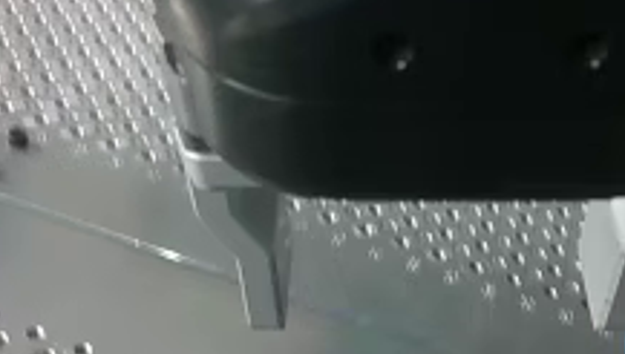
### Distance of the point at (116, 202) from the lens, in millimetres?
428 millimetres

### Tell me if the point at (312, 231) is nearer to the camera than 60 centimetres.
yes

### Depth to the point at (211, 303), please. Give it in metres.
0.381 metres

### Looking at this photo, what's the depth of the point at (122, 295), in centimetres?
37.5 centimetres

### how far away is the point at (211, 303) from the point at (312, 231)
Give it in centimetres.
7.7 centimetres

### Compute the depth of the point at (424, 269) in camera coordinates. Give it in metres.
0.429 metres

